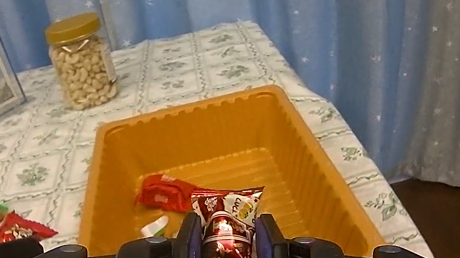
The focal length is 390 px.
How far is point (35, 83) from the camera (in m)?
0.754
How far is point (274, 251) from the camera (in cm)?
10.0
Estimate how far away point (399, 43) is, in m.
1.038
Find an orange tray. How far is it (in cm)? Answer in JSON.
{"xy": [242, 139], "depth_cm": 44.8}
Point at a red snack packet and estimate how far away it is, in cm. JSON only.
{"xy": [161, 191], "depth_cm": 38.1}
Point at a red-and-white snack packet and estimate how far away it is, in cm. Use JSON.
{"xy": [227, 212], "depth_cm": 14.2}
